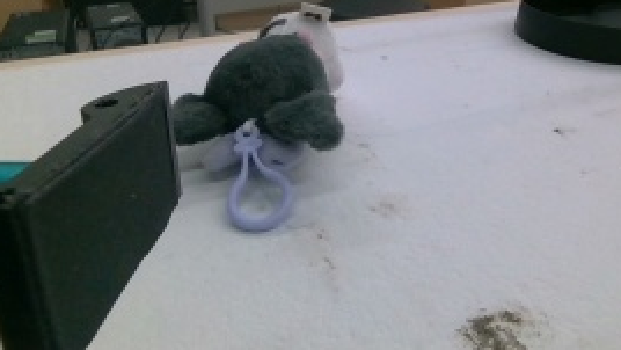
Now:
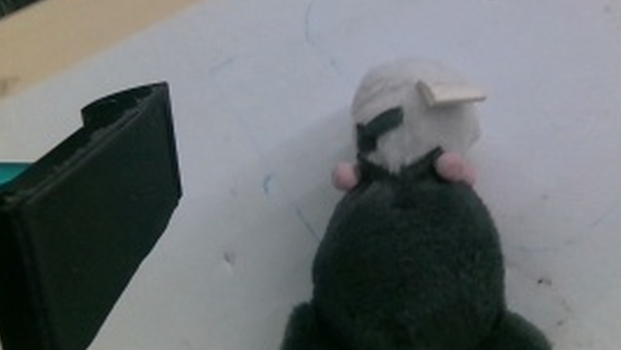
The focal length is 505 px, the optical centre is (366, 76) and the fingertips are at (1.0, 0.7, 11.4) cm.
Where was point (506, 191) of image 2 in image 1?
[355, 115]
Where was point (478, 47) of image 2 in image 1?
[366, 72]
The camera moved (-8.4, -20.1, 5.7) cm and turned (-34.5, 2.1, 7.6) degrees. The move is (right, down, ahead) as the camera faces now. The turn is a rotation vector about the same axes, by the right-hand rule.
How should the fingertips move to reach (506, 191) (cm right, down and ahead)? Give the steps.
In image 1: (355, 115)
Lens distortion: small
With the camera's turn undone = (355, 115) rotated by (34.5, -2.1, -7.6) degrees = (316, -213)
Shift in y = -213 − 191 = -404 px
Pixels from centre = -213 − 76 = -289 px
Depth = (focal length × move down − pixels from centre × move ahead) ÷ shift = (505 × (-20.1) − (-289) × 5.7) ÷ (-404) = (-10150.5 − (-1647.3)) ÷ (-404) = -8503.2 ÷ (-404) = 21.0 cm
Right of the camera = (x − centre x) × depth ÷ focal length = (506 − 366) × 21.0 ÷ 505 = 5.8 cm
Down from the camera = (y − centre y) × depth ÷ focal length = (191 − 76) × 21.0 ÷ 505 = 4.8 cm
From the fingertips = (right, down, depth) − fingertips = (5.8, 4.8, 21.0) − (1.0, 0.7, 11.4) = (4.8, 4.1, 9.6) cm
Between the fingers? no
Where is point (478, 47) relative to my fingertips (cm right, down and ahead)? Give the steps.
In image 1: (366, 72)
Lens distortion: small
With the camera's turn undone = (366, 72) rotated by (34.5, -2.1, -7.6) degrees = (320, -275)
Shift in y = -275 − 47 = -322 px
Pixels from centre = -275 − 76 = -351 px
Depth = (focal length × move down − pixels from centre × move ahead) ÷ shift = (505 × (-20.1) − (-351) × 5.7) ÷ (-322) = (-10150.5 − (-2000.7)) ÷ (-322) = -8149.8 ÷ (-322) = 25.3 cm
Right of the camera = (x − centre x) × depth ÷ focal length = (478 − 366) × 25.3 ÷ 505 = 5.6 cm
Down from the camera = (y − centre y) × depth ÷ focal length = (47 − 76) × 25.3 ÷ 505 = -1.5 cm
From the fingertips = (right, down, depth) − fingertips = (5.6, -1.5, 25.3) − (1.0, 0.7, 11.4) = (4.6, -2.2, 13.9) cm
Between the fingers? no
